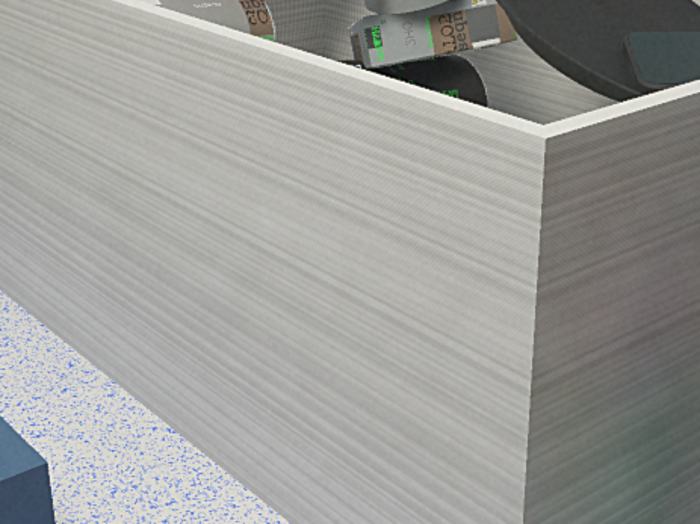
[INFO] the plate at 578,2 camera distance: 23.7 in
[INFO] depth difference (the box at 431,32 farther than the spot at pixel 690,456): 11.7 in
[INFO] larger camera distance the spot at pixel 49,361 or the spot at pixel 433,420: the spot at pixel 49,361
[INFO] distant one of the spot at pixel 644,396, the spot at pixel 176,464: the spot at pixel 176,464
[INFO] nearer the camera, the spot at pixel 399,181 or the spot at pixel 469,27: the spot at pixel 399,181
